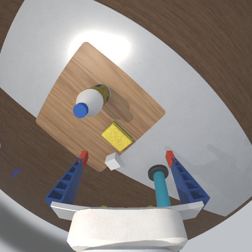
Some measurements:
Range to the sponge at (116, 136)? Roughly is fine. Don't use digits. eighteen inches
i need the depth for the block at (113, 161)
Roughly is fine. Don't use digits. twenty inches
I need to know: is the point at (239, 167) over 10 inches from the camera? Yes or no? yes
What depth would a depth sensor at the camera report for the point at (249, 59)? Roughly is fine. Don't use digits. forty-one inches
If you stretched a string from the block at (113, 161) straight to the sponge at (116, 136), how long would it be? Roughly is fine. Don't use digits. four inches
